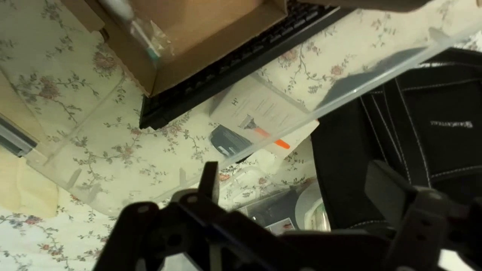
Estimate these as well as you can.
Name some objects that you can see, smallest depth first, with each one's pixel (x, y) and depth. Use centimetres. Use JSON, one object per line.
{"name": "black keyboard", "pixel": [303, 21], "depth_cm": 38.8}
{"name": "cardboard box", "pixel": [200, 33], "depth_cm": 48.7}
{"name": "black backpack", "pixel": [424, 123], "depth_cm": 50.6}
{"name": "cardboard box", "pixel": [252, 108], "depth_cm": 57.8}
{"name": "clear plastic bin", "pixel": [99, 154], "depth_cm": 58.8}
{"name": "beige envelope", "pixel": [23, 189], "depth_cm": 59.6}
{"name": "white tape roll", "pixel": [310, 215], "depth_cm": 66.4}

